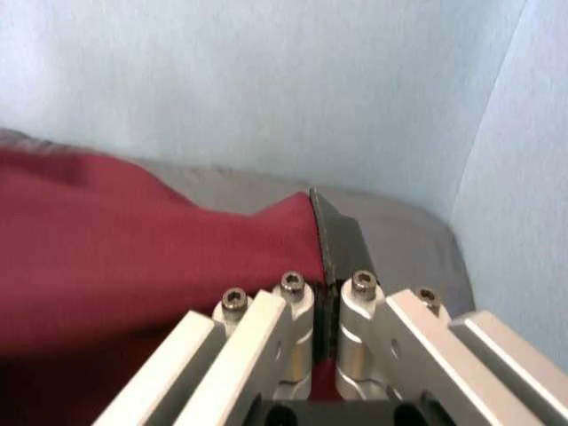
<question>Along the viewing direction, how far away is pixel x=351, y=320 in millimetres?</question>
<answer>93 millimeters</answer>
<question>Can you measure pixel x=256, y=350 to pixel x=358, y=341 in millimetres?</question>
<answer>40 millimeters</answer>
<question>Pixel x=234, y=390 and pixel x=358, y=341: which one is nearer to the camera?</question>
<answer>pixel x=234, y=390</answer>
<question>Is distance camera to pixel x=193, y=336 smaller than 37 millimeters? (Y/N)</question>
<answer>N</answer>
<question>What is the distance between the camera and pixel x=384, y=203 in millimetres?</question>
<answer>573 millimeters</answer>
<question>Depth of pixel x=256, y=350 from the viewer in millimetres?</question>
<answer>69 millimeters</answer>
